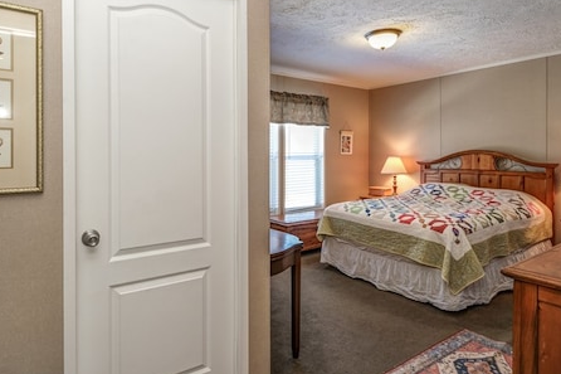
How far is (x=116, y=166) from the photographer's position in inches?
58.6

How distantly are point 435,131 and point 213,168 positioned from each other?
176 inches

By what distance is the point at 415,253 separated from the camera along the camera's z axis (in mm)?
3310

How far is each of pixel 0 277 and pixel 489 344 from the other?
114 inches

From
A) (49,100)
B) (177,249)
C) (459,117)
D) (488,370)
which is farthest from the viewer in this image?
(459,117)

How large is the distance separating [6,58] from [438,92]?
17.4 ft

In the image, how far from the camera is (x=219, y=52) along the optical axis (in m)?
1.73

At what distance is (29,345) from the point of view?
1.34m

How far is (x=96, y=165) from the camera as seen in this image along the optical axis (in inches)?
56.8

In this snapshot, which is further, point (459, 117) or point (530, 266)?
point (459, 117)

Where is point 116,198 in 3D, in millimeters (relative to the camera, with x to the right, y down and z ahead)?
(-681, 43, 1504)

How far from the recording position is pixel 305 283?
386 cm

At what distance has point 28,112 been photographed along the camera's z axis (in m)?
1.25

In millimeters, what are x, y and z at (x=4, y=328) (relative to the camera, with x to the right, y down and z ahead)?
(-965, 487, 1287)

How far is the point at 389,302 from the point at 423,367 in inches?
39.5

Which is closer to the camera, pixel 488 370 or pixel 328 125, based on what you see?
pixel 488 370

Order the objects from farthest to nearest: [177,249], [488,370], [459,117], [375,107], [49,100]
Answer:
[375,107] > [459,117] > [488,370] > [177,249] > [49,100]

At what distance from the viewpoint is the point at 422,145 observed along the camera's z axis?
556 centimetres

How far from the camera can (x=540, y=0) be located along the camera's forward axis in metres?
2.77

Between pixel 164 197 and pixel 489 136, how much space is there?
4.58 m

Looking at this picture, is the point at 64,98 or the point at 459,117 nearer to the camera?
the point at 64,98

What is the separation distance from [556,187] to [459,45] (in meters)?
1.98

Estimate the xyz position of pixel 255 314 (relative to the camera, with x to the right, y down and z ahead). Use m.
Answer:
(-0.13, 0.63, 1.91)
